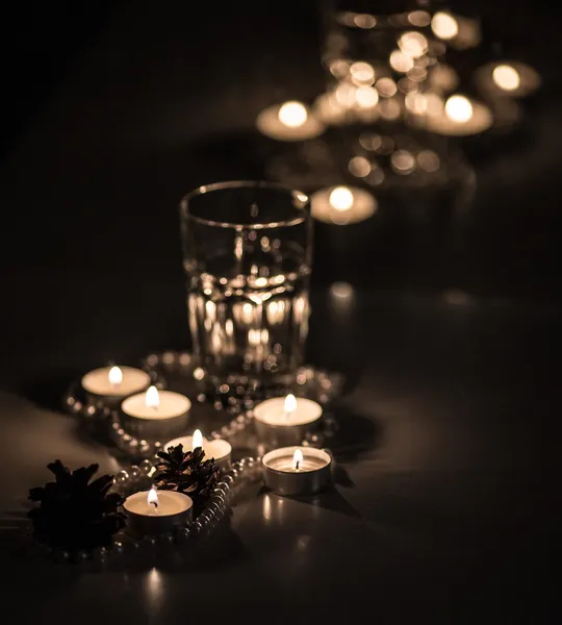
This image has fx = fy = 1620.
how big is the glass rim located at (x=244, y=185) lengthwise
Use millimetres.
79mm

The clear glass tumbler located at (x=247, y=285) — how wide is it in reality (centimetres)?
7.2cm

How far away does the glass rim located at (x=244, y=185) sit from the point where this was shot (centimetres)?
100.4cm

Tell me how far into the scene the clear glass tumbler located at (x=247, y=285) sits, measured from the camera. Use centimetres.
98.7cm

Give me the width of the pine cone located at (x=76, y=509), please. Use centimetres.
4.8cm

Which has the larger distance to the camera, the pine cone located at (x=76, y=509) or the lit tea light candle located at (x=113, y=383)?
the lit tea light candle

